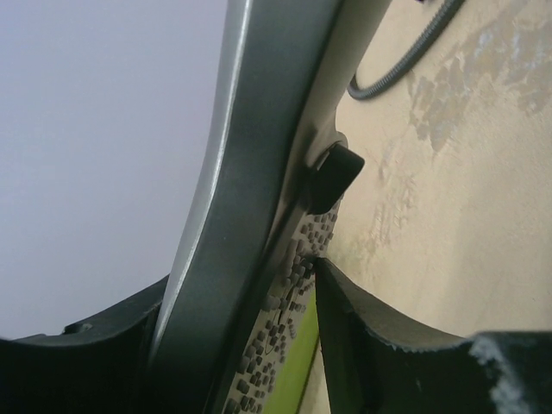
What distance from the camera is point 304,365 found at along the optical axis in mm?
49

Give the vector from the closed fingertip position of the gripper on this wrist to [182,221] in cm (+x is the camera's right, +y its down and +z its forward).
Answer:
(-18.5, -0.2, 50.8)

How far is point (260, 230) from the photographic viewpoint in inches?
2.95

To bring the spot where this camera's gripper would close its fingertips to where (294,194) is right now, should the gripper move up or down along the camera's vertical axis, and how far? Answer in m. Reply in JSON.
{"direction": "up", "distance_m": 0.028}

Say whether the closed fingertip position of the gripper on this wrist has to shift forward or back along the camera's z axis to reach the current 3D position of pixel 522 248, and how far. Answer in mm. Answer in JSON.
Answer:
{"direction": "forward", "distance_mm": 54}

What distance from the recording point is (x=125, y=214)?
0.624 metres

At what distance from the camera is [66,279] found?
1.983 feet

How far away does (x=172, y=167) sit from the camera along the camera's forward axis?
0.644 m

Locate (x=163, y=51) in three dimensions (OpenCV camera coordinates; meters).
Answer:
(-0.220, -0.295, 0.620)

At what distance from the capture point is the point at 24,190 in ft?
1.867

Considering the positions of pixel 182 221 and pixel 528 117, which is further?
pixel 182 221

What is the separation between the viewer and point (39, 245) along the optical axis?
1.919 ft

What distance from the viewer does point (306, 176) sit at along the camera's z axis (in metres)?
0.089

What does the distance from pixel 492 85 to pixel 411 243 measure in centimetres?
14.0

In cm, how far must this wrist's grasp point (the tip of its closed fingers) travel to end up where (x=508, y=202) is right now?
17.3

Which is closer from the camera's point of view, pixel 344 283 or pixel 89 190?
pixel 344 283

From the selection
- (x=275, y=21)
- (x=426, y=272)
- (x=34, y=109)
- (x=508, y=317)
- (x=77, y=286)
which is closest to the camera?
(x=275, y=21)

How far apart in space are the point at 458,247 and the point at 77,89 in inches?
25.05

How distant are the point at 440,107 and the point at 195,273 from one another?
0.294m

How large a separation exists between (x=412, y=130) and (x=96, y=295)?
1.986 feet

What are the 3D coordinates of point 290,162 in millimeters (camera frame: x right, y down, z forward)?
(2, -10, 74)

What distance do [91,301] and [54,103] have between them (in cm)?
35.7

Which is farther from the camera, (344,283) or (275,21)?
(344,283)

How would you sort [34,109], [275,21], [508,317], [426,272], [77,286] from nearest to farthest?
[275,21]
[508,317]
[426,272]
[34,109]
[77,286]

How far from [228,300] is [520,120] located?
23.7 cm

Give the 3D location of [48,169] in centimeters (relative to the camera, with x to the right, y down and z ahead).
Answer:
(-40.4, -7.0, 57.8)

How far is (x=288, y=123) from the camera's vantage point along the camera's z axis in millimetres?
70
